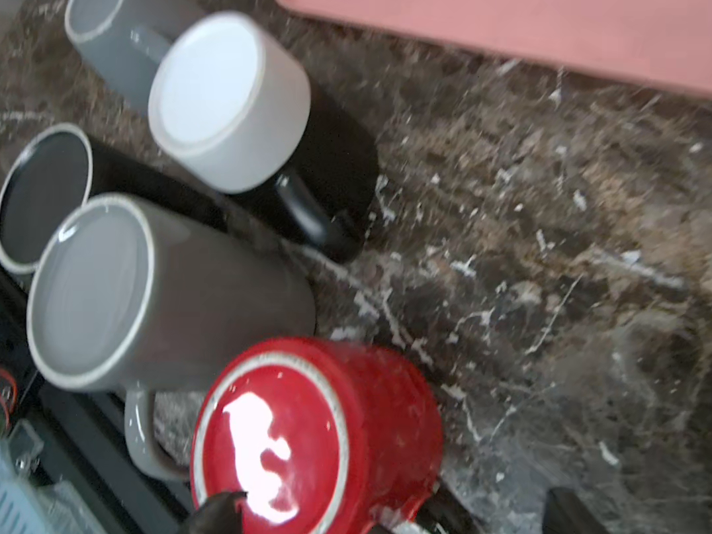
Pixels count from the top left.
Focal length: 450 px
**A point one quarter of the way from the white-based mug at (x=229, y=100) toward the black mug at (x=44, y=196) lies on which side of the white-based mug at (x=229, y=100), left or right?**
Left

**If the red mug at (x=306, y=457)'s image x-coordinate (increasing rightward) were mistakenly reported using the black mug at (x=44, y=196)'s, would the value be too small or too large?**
Too small

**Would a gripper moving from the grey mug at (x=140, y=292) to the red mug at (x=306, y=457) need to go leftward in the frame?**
No

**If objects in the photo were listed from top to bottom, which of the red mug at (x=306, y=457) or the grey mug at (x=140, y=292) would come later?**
The red mug

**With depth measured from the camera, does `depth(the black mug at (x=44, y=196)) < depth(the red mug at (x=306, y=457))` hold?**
No

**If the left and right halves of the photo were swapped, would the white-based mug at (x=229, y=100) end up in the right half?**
Yes

